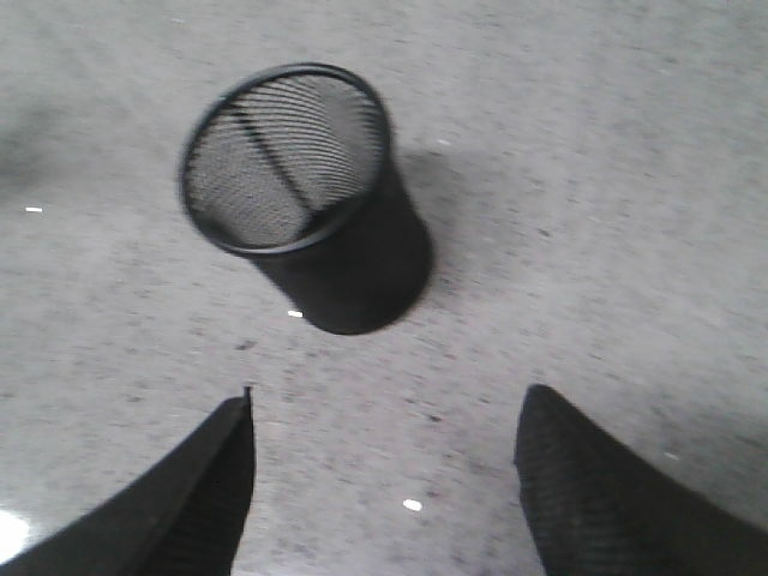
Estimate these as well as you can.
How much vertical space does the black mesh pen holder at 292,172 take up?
It's 9.5 cm tall.
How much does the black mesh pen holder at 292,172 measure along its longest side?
I'd put the black mesh pen holder at 292,172 at 12.3 cm.
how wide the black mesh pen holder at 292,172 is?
I'd estimate 7.6 cm.
